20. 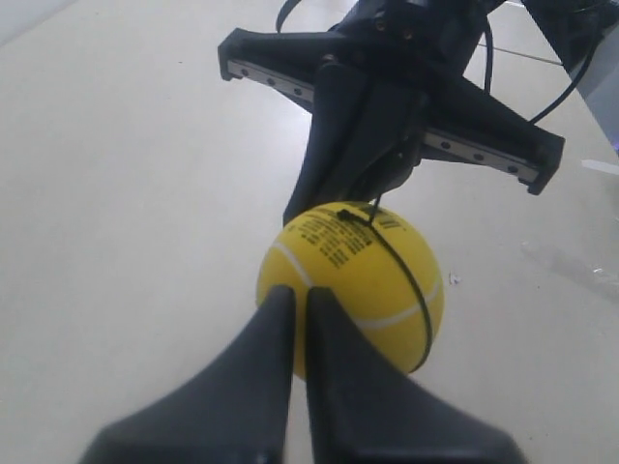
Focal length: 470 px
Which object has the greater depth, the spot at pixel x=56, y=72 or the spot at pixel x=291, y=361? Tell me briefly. The spot at pixel x=56, y=72 is more distant.
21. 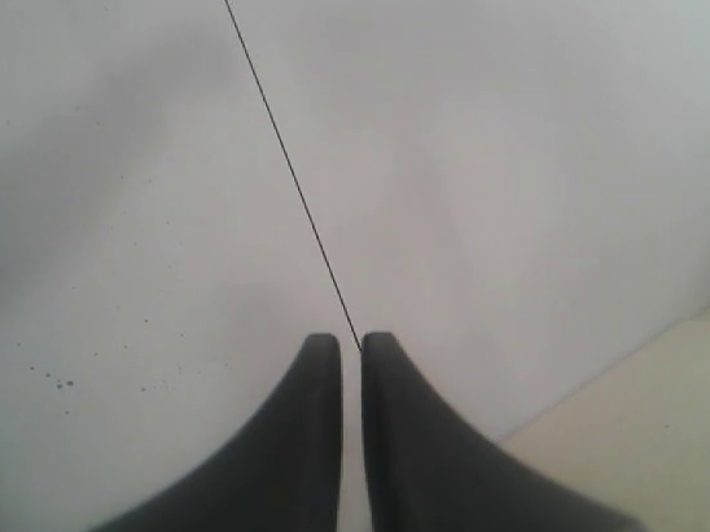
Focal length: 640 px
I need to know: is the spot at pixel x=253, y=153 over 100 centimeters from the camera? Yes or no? No.
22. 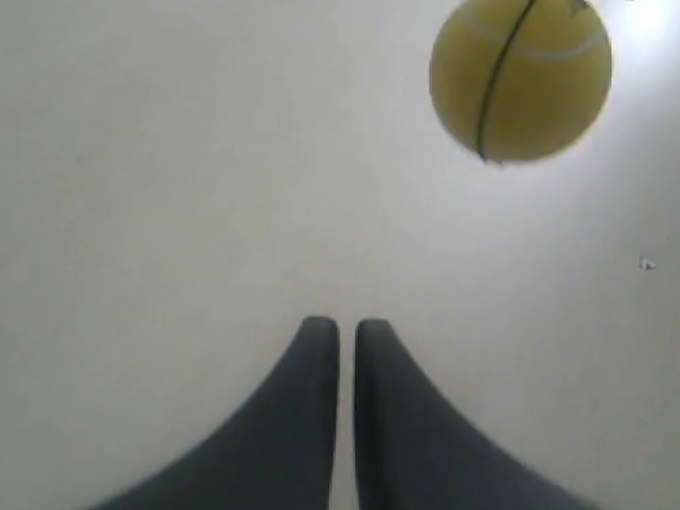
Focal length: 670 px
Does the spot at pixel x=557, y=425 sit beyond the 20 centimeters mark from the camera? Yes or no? Yes.
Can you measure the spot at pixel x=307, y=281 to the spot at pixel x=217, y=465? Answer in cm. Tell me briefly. Best guess: 28.7 centimeters.
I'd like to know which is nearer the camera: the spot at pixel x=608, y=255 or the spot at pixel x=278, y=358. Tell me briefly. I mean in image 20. Looks like the spot at pixel x=278, y=358.
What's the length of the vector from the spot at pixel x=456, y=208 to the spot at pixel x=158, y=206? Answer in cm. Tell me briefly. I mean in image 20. Looks like 26.5 centimeters.
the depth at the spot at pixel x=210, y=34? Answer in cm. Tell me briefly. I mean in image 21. 68.3 centimeters.
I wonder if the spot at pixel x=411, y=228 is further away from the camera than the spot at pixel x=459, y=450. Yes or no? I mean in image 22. Yes.
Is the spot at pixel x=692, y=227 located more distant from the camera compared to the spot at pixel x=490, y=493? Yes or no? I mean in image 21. Yes.
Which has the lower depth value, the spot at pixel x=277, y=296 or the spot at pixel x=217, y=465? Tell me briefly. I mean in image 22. It's the spot at pixel x=217, y=465.
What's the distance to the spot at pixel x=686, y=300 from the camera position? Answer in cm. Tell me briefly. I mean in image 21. Roughly 103.1 centimeters.
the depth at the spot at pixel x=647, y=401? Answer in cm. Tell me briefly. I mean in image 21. That's 87.1 centimeters.
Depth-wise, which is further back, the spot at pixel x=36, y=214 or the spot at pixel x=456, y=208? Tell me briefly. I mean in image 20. I'd go with the spot at pixel x=456, y=208.
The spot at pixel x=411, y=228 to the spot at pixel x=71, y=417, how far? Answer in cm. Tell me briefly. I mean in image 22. 20.3 centimeters or so.
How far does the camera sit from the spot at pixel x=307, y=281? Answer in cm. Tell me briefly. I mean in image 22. Looks like 35.7 centimeters.
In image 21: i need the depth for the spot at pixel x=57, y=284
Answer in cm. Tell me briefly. It's about 64.3 centimeters away.
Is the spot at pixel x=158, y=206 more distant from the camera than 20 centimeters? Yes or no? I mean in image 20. Yes.
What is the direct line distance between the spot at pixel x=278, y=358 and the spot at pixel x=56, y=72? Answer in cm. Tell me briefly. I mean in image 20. Best guess: 53.4 centimeters.
